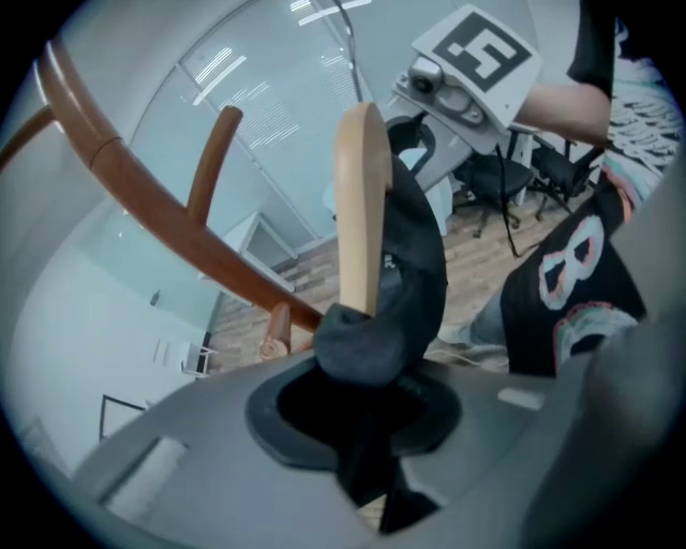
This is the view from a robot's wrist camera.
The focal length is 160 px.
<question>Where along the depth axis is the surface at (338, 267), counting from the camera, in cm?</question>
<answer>The depth is 166.9 cm.</answer>
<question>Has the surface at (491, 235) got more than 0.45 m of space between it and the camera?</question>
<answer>Yes.</answer>
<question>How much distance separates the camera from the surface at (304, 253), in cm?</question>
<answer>It's 207.4 cm away.</answer>
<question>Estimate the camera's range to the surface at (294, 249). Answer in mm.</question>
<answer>About 2065 mm.</answer>
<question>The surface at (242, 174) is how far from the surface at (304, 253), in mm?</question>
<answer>~1165 mm</answer>
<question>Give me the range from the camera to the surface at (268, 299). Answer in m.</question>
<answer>Roughly 0.150 m.</answer>
